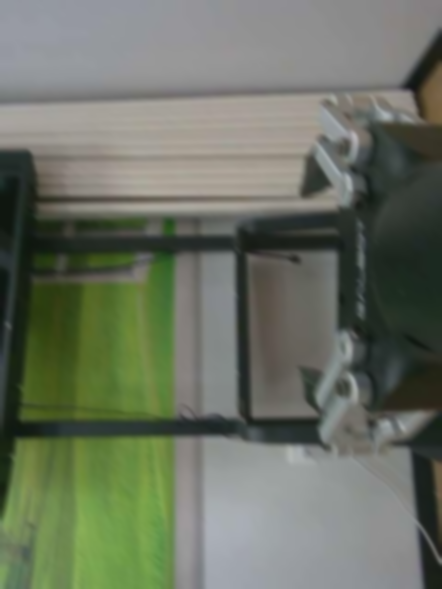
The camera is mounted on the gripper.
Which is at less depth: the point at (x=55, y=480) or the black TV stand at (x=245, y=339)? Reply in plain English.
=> The black TV stand at (x=245, y=339) sits closer.
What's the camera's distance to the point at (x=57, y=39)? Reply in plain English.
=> 92 cm from the camera.
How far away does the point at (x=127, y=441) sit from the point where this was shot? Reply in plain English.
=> About 106 cm from the camera.
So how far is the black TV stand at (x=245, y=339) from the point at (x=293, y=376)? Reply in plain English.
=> 36 cm
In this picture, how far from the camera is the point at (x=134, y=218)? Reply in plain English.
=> Depth: 111 cm.
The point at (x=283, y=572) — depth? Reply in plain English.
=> 102 cm from the camera.
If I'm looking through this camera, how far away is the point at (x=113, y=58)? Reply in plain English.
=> Somewhere near 98 cm.
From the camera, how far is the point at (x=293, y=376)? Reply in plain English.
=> Roughly 110 cm from the viewpoint.
